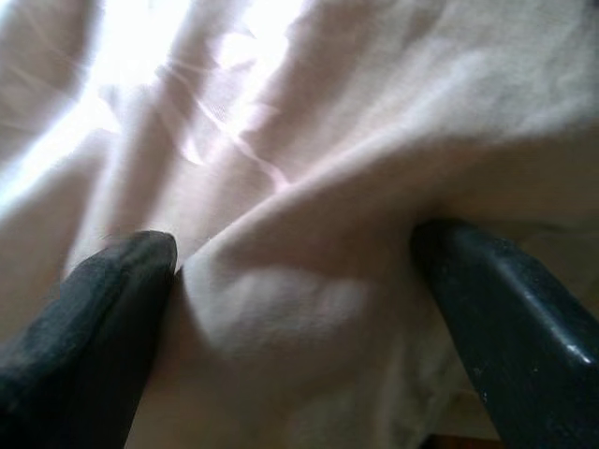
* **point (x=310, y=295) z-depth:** 9.0 centimeters
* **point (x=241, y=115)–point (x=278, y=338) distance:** 6.7 centimeters
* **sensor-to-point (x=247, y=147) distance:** 10.8 centimeters
